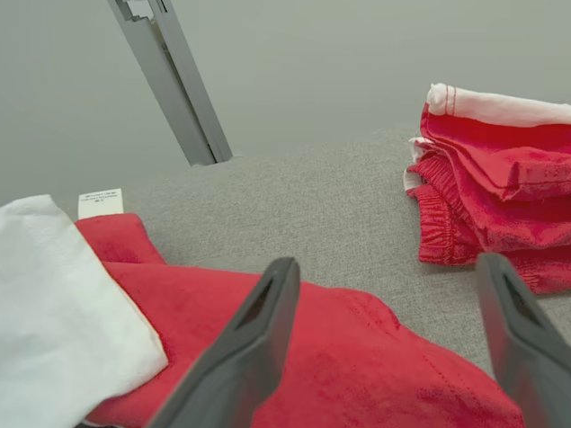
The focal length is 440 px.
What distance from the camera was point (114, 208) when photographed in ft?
1.052

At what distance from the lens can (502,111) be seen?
270mm

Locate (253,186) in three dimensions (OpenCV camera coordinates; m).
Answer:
(-0.027, -0.023, 0.393)

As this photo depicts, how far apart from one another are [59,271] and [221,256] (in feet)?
0.323

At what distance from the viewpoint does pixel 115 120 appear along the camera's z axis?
770mm

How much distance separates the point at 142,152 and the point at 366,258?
61.3cm

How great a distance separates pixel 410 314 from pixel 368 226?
8.3 cm

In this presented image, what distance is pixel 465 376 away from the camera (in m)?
0.154

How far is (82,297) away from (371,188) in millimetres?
202

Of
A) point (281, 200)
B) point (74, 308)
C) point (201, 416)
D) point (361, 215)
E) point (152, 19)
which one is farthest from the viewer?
point (152, 19)

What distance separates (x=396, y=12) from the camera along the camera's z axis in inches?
24.99

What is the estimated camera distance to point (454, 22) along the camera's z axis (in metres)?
0.633

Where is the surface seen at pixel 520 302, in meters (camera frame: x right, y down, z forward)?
(0.049, 0.019, 0.085)

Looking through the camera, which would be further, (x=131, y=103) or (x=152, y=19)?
(x=131, y=103)

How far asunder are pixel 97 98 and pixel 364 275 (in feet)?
2.070

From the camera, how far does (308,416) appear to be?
0.557 ft

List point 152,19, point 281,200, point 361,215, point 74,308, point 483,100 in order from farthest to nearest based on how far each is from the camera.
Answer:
point 152,19 > point 281,200 > point 361,215 > point 483,100 > point 74,308

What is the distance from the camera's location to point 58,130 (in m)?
0.788

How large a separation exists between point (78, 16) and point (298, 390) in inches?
26.76

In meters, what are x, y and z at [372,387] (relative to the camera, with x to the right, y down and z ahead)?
(0.033, 0.066, 0.162)

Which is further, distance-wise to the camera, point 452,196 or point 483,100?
point 483,100

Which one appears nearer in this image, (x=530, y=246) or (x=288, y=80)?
(x=530, y=246)

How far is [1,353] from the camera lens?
22.4 centimetres
